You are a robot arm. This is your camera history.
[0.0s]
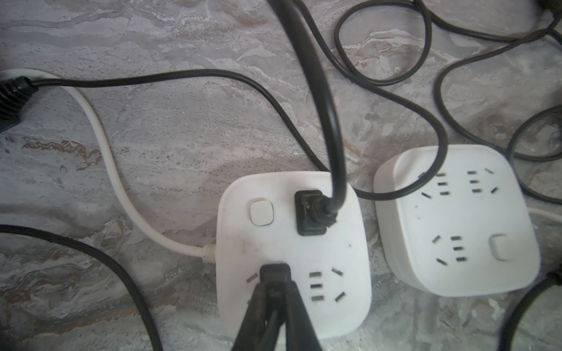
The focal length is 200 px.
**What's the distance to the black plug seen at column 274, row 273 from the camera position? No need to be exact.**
4 in.

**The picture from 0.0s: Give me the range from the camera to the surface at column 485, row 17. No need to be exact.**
9 in.

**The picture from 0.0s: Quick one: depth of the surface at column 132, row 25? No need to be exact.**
7 in.

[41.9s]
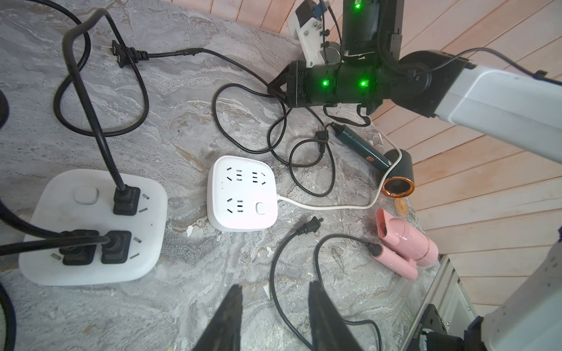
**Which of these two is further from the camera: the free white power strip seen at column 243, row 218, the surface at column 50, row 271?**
The free white power strip seen at column 243, row 218.

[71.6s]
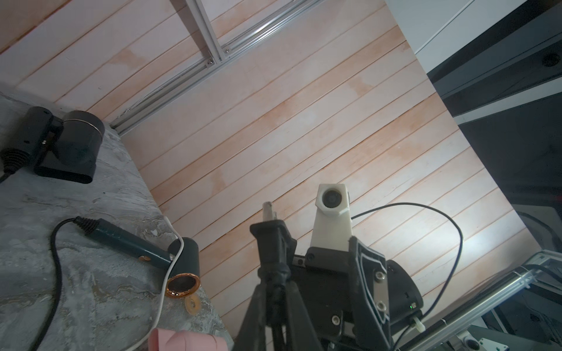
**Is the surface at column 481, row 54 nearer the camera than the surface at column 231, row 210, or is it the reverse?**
The surface at column 231, row 210.

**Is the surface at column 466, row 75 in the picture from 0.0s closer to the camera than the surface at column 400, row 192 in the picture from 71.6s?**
Yes.

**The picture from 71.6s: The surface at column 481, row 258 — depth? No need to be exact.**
24 in.

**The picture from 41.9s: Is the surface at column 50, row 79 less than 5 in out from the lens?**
No.

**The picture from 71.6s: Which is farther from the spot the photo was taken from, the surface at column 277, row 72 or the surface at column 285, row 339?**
The surface at column 277, row 72.

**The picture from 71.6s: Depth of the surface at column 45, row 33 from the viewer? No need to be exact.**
13 in.

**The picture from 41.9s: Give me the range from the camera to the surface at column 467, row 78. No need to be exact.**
8 in.

